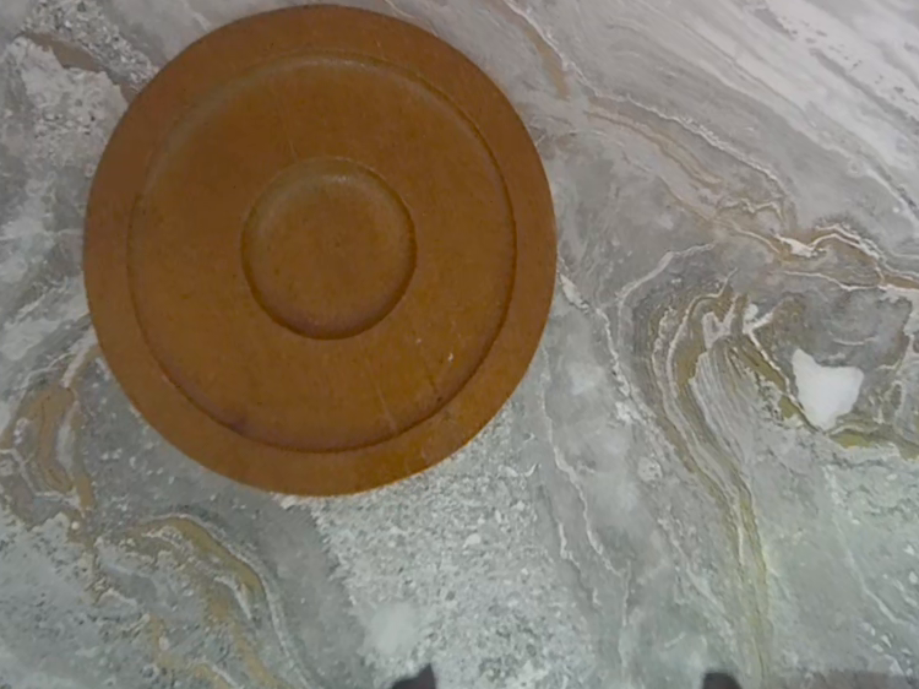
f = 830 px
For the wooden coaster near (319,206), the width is 10.9 cm.
